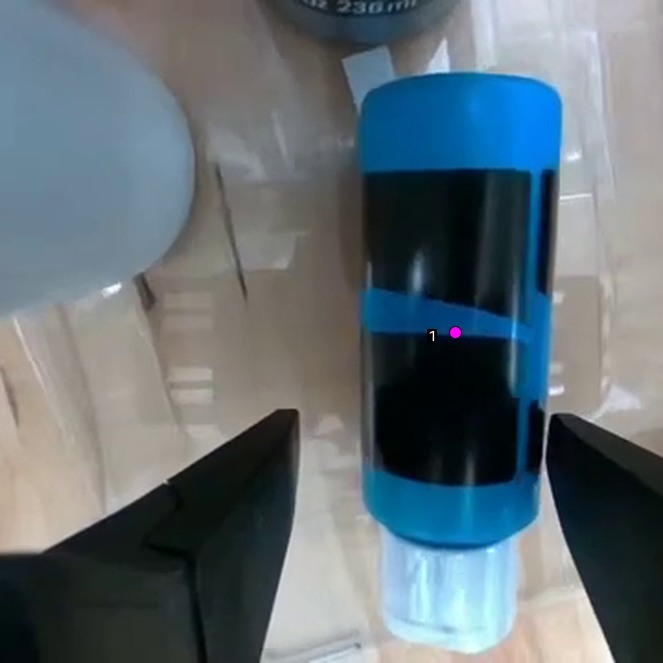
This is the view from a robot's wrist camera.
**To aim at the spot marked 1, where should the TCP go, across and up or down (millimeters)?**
3 to the right / 24 up

